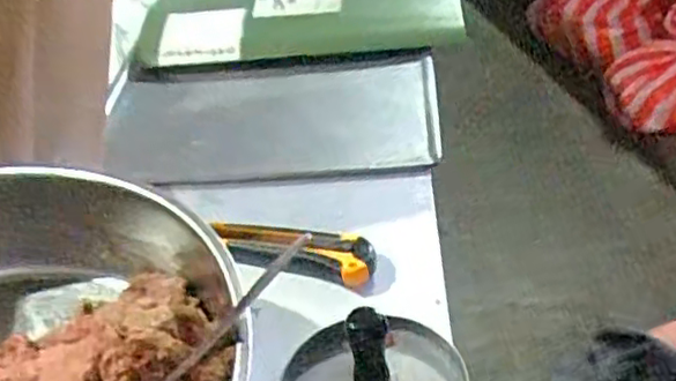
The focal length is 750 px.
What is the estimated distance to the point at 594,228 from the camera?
1567 mm

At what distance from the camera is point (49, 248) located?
54.0cm

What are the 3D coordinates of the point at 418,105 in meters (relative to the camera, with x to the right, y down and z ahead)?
(0.077, -0.081, 0.716)

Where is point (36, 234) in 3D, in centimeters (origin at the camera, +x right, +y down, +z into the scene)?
(-21.4, 3.2, 53.5)

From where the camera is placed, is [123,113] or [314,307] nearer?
[314,307]

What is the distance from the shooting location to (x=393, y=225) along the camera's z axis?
0.578 m

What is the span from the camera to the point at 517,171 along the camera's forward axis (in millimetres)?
1886

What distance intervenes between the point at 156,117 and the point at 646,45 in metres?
1.501

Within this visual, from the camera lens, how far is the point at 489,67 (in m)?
2.035

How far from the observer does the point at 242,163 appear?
66.3cm

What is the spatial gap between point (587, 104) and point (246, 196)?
1429 mm

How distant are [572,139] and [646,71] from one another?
0.244 meters

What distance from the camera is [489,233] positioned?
1.664 metres

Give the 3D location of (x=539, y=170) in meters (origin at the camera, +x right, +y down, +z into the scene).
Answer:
(0.498, -0.050, 1.858)

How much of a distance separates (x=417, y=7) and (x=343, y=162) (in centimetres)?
26.6

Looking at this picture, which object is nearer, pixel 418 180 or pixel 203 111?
pixel 418 180

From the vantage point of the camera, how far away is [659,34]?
184.9cm

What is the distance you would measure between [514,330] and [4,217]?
1.065m

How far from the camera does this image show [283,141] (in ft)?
2.202

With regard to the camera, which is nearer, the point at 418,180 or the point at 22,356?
the point at 22,356

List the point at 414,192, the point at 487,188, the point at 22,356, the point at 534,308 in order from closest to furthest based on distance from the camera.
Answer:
the point at 22,356 < the point at 414,192 < the point at 534,308 < the point at 487,188

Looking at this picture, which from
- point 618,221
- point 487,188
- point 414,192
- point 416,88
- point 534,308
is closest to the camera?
point 414,192

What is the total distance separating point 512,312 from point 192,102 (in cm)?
87.8
